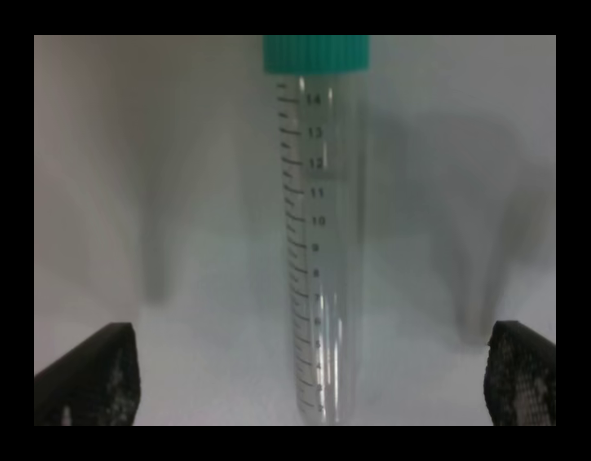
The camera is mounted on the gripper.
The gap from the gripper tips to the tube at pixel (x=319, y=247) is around 32 mm.
